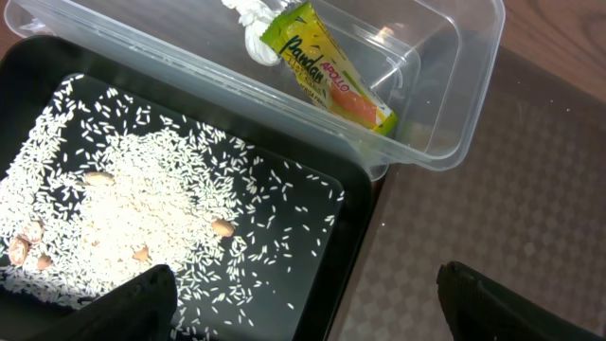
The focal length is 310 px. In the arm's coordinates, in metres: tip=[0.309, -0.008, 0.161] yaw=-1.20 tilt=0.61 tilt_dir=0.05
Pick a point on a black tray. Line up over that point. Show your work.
Black tray: at (44, 58)
Where the gripper would land: (259, 233)
Error right in the picture: about -0.157 m
Error up in the picture: about 0.125 m
Picture right, in the arm's axes = (cos(yaw), sin(yaw)) = (cos(-1.20), sin(-1.20)) = (0.362, -0.932)
Picture up, in the arm's axes = (-sin(yaw), cos(yaw)) = (0.932, 0.362)
Move = error right * picture right + error up * picture up = -0.157 * (0.362, -0.932) + 0.125 * (0.932, 0.362) = (0.060, 0.192) m
New position = tip + move = (0.309, -0.008) + (0.060, 0.192) = (0.369, 0.184) m
Distance to move = sqrt(0.060^2 + 0.192^2) = 0.201 m
Lined up before moving (within 0.02 m)? 0.201 >= 0.02, so no
